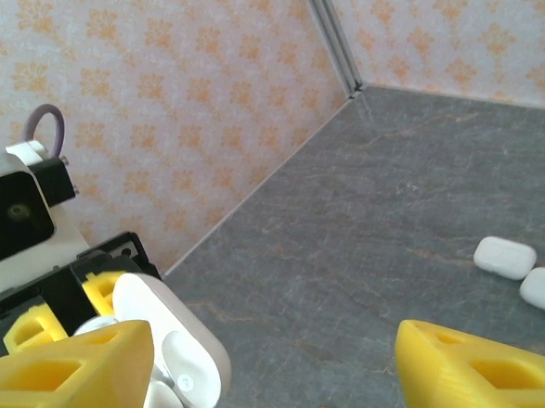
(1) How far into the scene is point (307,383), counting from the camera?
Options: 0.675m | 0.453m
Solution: 0.453m
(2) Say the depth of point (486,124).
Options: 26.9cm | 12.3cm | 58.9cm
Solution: 58.9cm
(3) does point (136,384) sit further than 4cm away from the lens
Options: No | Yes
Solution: Yes
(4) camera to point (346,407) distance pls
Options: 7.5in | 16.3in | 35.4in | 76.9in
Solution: 16.3in
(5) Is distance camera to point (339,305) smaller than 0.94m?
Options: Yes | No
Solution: Yes
